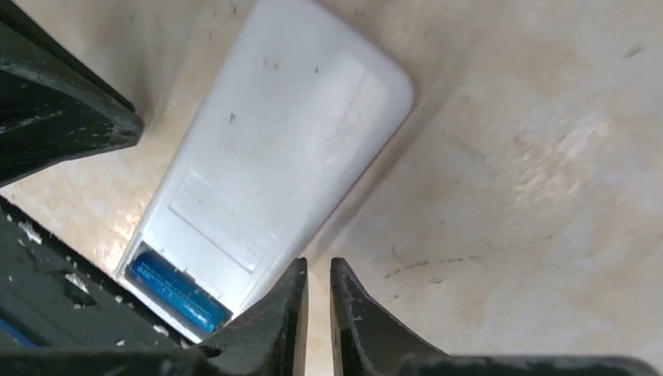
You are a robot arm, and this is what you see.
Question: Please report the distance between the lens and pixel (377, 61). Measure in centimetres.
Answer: 12.4 centimetres

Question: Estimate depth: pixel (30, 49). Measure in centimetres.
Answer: 11.1 centimetres

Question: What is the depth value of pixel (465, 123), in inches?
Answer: 5.3 inches

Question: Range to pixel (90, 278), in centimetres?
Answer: 19.8 centimetres

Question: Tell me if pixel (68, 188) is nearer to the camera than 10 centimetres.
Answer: No

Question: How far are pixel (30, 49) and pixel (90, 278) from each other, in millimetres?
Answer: 121 millimetres

